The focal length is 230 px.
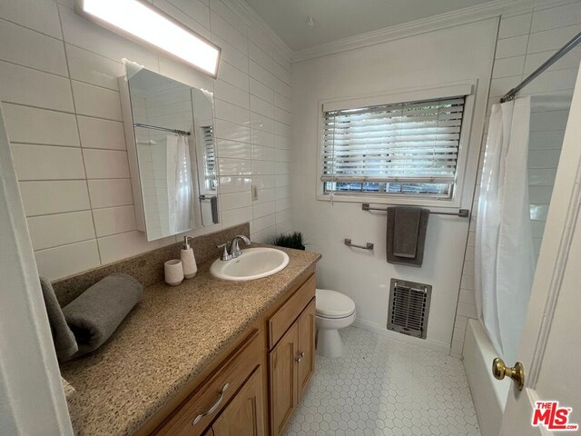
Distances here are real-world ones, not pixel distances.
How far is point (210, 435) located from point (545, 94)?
2198mm

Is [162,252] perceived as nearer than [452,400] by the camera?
Yes

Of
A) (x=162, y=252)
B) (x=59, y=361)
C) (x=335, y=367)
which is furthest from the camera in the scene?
(x=335, y=367)

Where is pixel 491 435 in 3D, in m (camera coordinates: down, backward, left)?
(1.07, -1.14, -0.99)

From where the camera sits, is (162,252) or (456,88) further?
(456,88)

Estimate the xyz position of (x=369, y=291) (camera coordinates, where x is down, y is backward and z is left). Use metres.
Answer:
(0.62, -1.97, -0.67)

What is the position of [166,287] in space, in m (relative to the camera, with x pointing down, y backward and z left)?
(0.30, -1.00, 0.54)

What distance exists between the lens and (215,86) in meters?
1.28

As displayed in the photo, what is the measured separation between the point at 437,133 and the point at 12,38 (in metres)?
2.03

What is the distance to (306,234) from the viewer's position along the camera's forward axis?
2.12 metres

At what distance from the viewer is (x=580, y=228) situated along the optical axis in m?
0.43

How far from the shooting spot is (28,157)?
0.68 m

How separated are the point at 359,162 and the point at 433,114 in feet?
1.88

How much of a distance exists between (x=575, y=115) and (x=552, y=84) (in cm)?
127

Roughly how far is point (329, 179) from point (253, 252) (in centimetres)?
97

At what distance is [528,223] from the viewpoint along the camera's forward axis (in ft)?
4.02

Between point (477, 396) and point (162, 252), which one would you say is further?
point (477, 396)

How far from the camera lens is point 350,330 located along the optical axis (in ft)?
6.73

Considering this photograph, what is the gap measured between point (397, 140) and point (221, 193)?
1317 mm

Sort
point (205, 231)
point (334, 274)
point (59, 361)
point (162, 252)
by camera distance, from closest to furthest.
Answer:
point (59, 361) → point (162, 252) → point (205, 231) → point (334, 274)

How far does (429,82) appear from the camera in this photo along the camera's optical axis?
1549mm

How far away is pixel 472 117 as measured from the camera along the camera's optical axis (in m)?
1.48

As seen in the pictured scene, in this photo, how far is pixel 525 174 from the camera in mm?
1180
